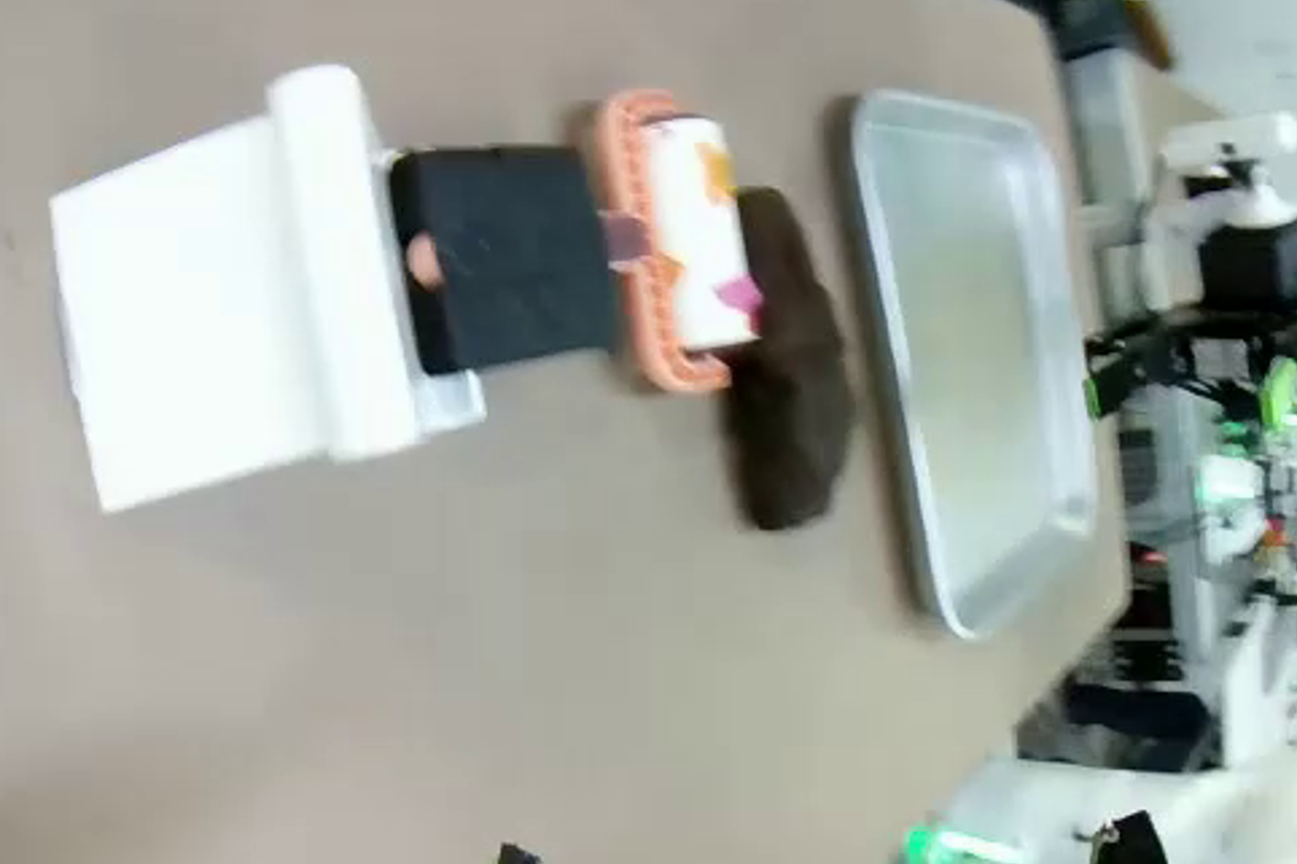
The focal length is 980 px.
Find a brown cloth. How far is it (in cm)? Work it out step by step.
Location: (787, 402)
Endpoints: (789, 205), (789, 526)
Span in the image = 526 − 205 = 321 px
Actual span ≈ 16.2 cm
Distance = focal length × actual span ÷ span in the image = 980 × 16.2 ÷ 321 = 49.5 cm
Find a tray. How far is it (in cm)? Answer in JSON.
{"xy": [956, 178], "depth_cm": 67.8}
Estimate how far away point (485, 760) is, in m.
0.373
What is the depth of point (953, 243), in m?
0.669
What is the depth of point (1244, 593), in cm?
219.8
